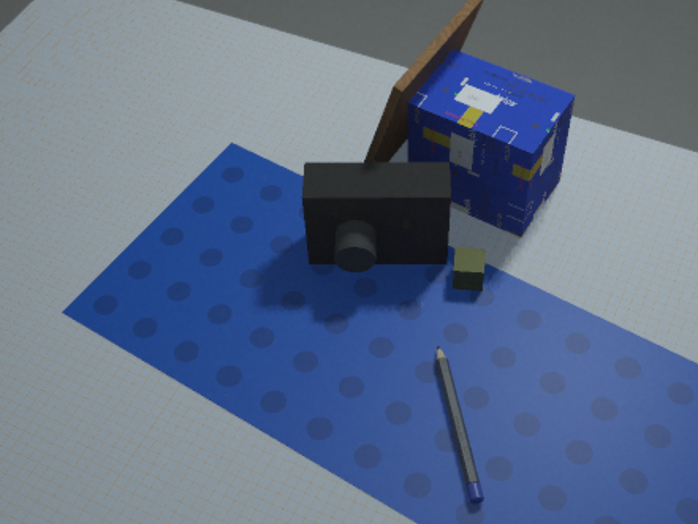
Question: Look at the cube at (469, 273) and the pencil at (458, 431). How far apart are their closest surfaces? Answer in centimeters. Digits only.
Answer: 5.8

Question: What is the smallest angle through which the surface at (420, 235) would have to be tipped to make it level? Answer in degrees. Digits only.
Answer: 90

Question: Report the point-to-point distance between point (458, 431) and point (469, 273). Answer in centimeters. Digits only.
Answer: 13.0

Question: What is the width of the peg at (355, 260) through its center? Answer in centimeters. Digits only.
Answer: 3.1

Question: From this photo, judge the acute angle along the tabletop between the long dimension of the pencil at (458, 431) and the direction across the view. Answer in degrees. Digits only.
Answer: 81

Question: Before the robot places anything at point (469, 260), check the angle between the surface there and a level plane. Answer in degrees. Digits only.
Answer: 0

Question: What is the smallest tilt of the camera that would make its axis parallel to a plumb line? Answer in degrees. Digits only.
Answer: 38

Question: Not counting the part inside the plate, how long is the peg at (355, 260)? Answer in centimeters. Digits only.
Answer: 2.6

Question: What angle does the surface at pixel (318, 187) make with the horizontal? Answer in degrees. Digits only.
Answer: 0

